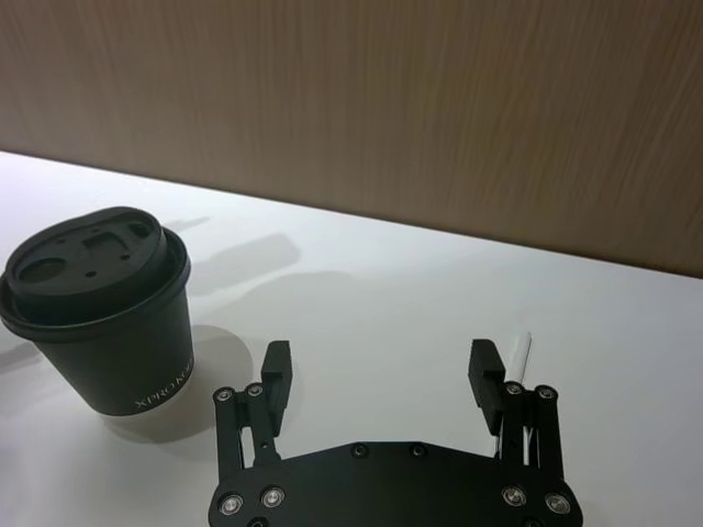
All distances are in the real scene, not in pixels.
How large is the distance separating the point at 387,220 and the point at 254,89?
0.590 feet

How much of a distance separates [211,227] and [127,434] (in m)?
0.222

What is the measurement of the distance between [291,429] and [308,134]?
275mm

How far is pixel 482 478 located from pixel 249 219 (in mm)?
374

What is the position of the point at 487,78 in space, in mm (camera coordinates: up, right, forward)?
(147, 106, 340)

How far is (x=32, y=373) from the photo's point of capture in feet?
0.920

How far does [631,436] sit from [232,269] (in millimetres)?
313

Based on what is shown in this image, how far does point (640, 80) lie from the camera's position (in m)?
0.310

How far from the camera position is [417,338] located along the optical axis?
0.316 metres

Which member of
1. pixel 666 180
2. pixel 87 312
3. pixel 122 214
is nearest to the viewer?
pixel 87 312

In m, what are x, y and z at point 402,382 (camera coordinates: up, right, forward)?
(-0.079, 0.032, 0.285)

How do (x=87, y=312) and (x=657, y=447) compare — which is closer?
(x=87, y=312)

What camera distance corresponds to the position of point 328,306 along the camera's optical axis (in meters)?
0.341

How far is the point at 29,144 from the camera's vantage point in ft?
1.753

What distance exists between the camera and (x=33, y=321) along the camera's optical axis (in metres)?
0.192

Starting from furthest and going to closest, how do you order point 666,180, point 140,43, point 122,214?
1. point 140,43
2. point 666,180
3. point 122,214

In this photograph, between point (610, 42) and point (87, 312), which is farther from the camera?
point (610, 42)

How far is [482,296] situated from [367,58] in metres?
0.220

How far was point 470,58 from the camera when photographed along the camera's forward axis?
0.336 m

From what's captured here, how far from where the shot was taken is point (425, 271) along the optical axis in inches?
15.00

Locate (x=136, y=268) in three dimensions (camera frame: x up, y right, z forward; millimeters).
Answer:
(-2, -101, 200)

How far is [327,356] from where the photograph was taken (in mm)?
301

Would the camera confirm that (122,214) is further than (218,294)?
No
